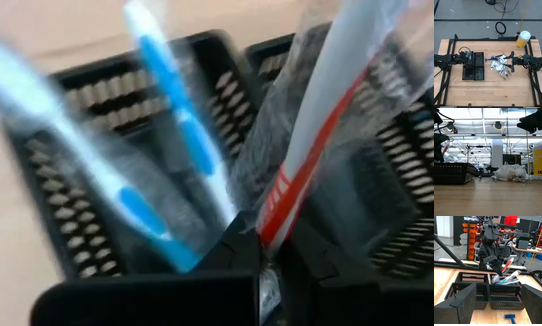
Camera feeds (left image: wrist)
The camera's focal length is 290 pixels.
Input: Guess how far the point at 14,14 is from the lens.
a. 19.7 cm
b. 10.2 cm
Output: a
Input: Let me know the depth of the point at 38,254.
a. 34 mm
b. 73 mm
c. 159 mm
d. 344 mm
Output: c
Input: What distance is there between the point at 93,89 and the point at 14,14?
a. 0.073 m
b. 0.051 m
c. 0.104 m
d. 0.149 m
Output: c
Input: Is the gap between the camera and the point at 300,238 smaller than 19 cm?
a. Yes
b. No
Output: a
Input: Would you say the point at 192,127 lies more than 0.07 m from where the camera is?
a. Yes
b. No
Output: a
